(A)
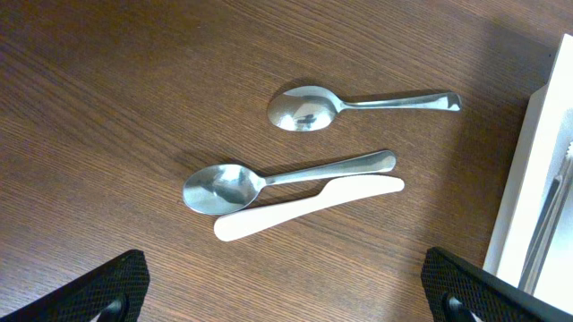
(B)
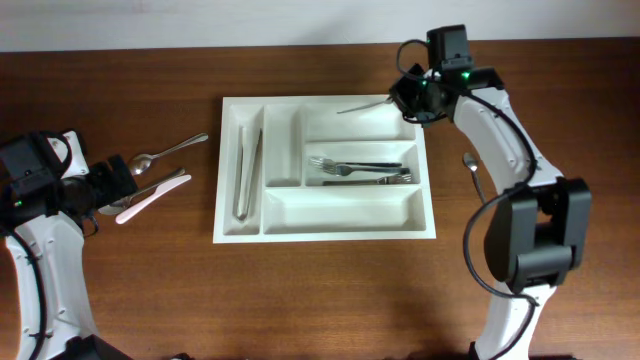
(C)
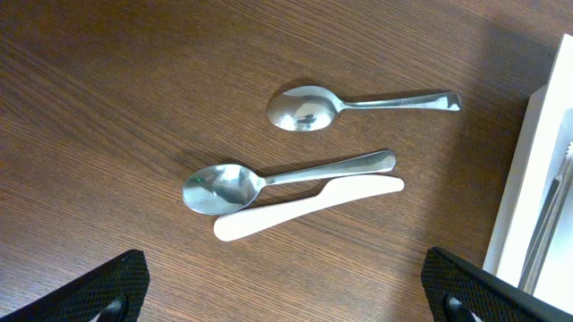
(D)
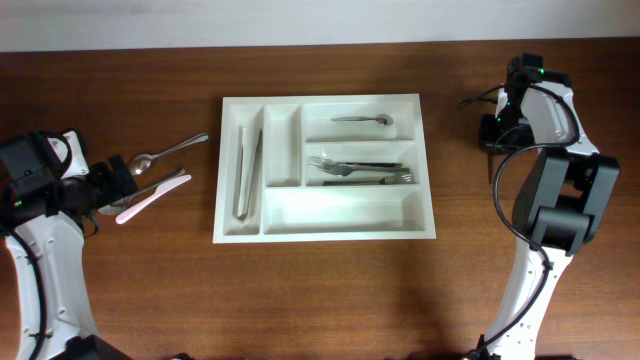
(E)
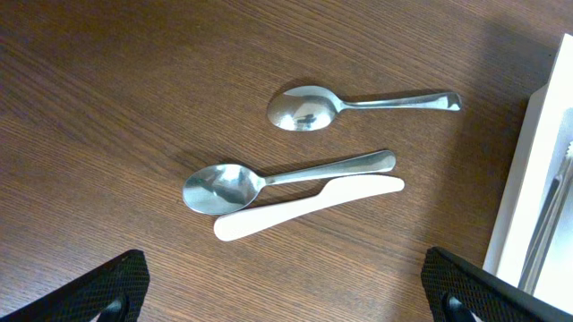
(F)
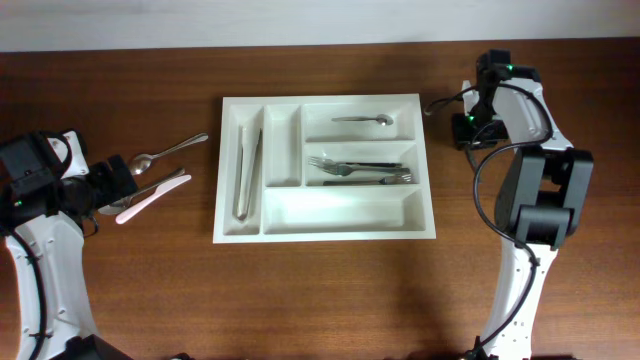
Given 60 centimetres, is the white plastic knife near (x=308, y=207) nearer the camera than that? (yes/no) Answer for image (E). Yes
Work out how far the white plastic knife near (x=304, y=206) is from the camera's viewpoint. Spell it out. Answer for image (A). Twenty-six centimetres
